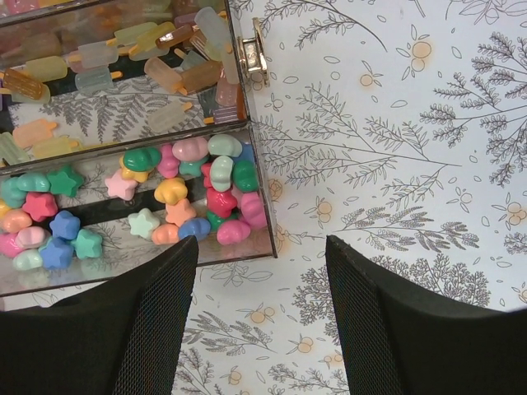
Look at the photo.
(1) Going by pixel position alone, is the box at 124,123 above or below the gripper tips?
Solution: above
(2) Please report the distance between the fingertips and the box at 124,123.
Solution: 6.3 inches
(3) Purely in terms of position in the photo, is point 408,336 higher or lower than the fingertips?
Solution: lower
